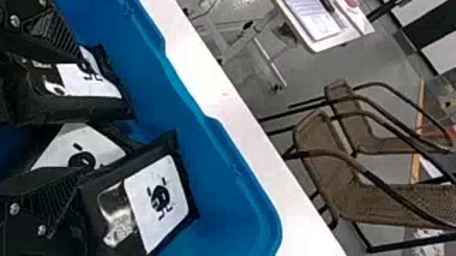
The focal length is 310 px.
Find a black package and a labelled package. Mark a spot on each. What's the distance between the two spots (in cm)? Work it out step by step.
Black package: at (136, 205), depth: about 22.5 cm
Labelled package: at (48, 94), depth: about 20.1 cm
Gap across the image: about 9.7 cm
Depth gap = 22.5 - 20.1 = 2.4 cm
Straight-line distance = sqrt(gap across the image^2 + depth gap^2) = sqrt(9.7^2 + 2.4^2) = 10.0 cm
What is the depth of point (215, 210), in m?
0.288
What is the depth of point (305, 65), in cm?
278.0
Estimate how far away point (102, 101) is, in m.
0.246
